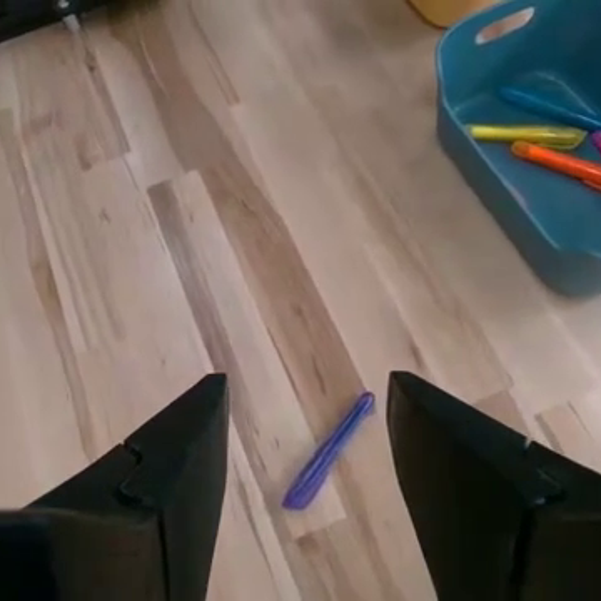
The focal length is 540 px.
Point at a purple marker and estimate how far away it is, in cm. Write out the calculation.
Location: (328, 451)
Edge pixels: (290, 510), (368, 393)
Size in pixels = sqrt((368 - 290)^2 + (510 - 393)^2) = 141 px
Physical size ≈ 8.8 cm
Depth = focal length * physical size / size in pixels = 540 * 8.8 / 141 = 33.7 cm
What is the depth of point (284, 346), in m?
0.372
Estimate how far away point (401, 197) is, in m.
0.407
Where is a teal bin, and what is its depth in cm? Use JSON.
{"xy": [586, 152], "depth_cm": 40.3}
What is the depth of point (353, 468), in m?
0.338
